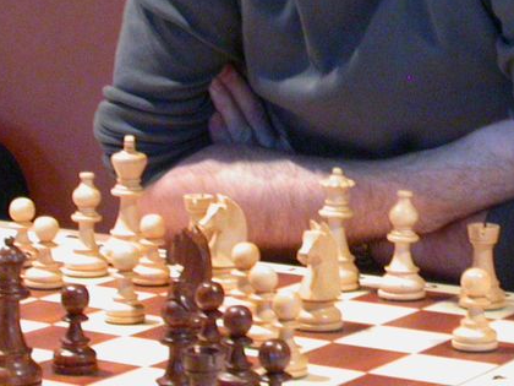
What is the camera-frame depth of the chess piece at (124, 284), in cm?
123.3
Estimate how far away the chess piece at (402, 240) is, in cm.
129.7
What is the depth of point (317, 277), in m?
1.21
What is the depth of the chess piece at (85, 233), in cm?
135.3
